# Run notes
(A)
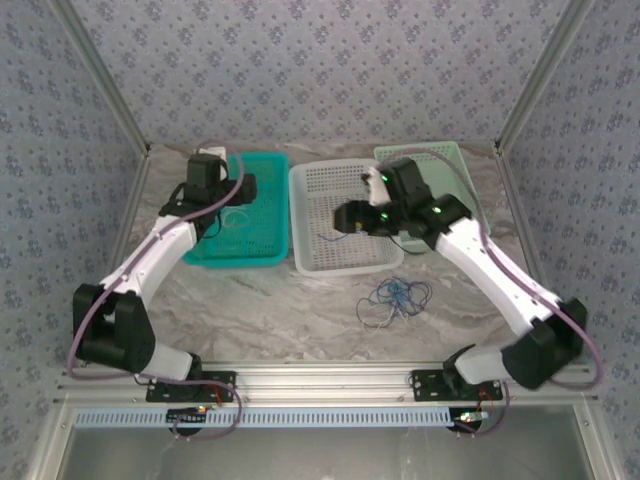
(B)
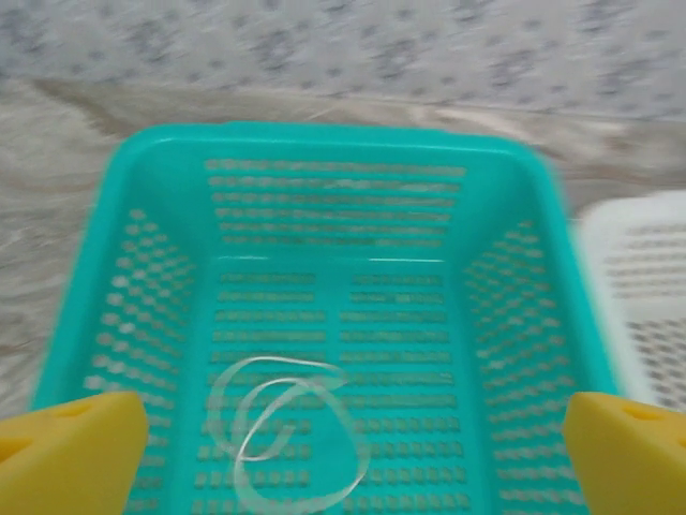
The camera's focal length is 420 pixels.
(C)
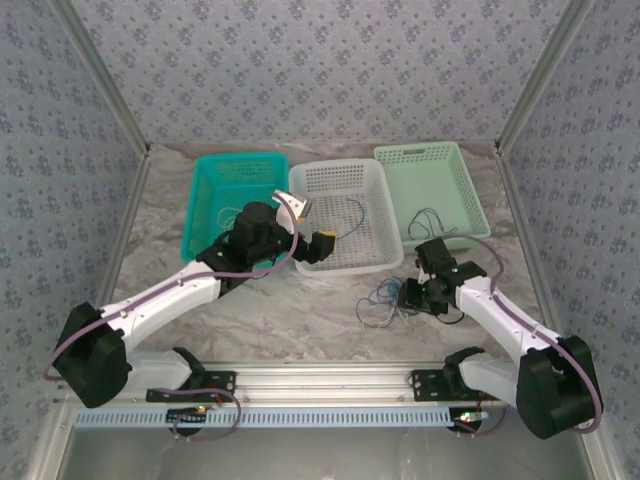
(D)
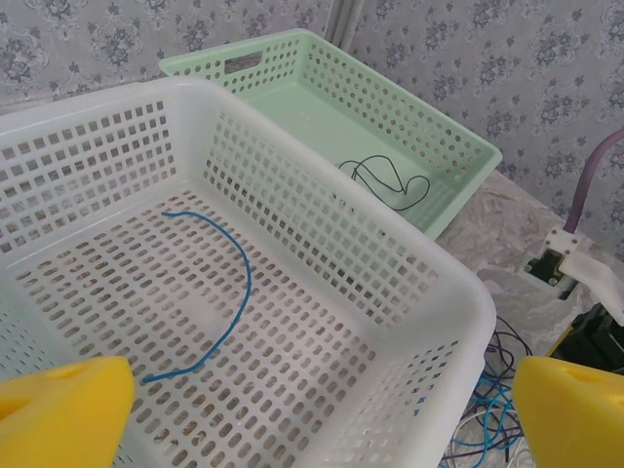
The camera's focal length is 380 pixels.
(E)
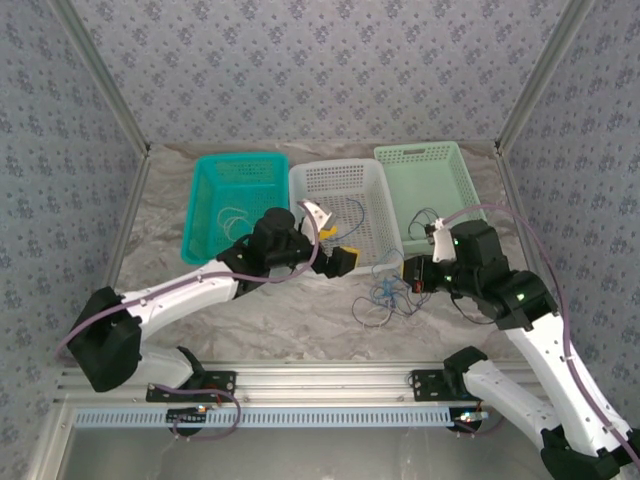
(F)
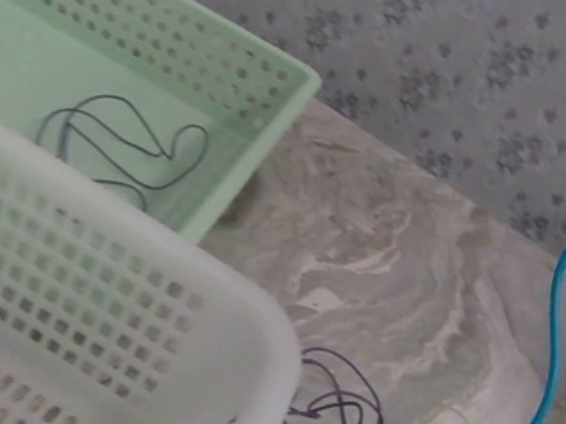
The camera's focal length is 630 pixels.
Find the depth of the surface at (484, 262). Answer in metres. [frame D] 0.457
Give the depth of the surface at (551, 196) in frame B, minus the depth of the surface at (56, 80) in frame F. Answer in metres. -0.229
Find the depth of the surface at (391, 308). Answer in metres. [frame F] 0.452
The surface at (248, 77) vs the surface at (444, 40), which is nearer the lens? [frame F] surface at (248, 77)
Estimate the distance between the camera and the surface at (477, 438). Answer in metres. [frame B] 0.275
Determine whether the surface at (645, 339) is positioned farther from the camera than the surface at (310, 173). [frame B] Yes.
